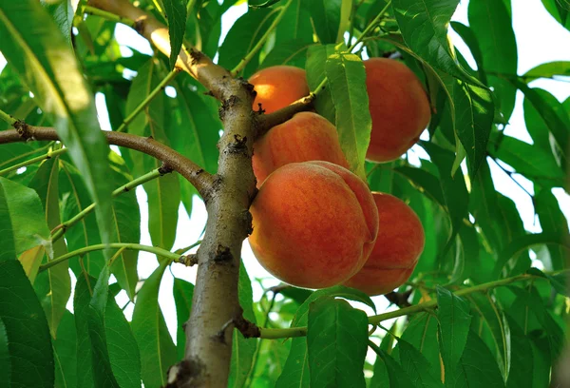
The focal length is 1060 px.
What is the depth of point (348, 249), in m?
0.550
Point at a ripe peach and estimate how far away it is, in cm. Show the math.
Position in the image: (313, 223)
Opposite edges: (259, 262), (366, 185)
Apparent size = √((366 - 259)² + (262 - 185)²) = 132 px
Actual size ≈ 6.7 cm
Depth = focal length × actual size / apparent size = 1060 × 6.7 / 132 = 53.8 cm
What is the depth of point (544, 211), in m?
0.778
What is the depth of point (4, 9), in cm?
41.9
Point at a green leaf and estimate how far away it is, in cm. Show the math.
Position in the image: (145, 163)
Opposite edges: (142, 67), (166, 248)
Apparent size = √((166 - 142)² + (248 - 67)²) = 183 px
Actual size ≈ 13.0 cm
Depth = focal length × actual size / apparent size = 1060 × 13.0 / 183 = 75.3 cm
